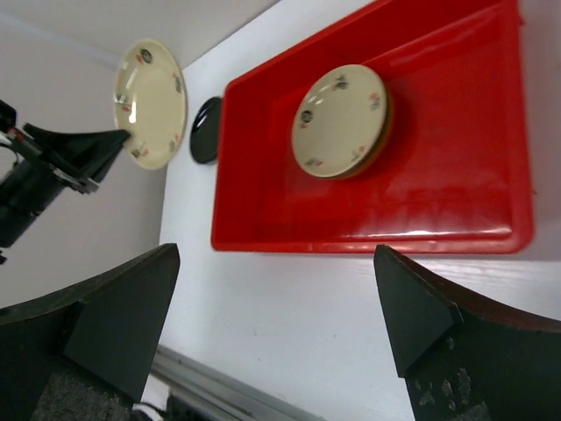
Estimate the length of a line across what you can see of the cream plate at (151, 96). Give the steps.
True span ≈ 15.0 cm
Opposite edges: (150, 39), (150, 168)
Span in pixels = 168 - 39 = 129 px
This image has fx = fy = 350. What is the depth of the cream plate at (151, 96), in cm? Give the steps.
Depth = focal length · true span / span in pixels = 350 · 15.0 / 129 = 40.7 cm
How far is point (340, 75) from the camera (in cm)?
46.2
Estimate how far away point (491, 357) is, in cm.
6.3
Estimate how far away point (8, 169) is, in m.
0.718
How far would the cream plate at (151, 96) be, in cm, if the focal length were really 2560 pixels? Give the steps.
Depth = focal length · true span / span in pixels = 2560 · 15.0 / 129 = 297.7 cm
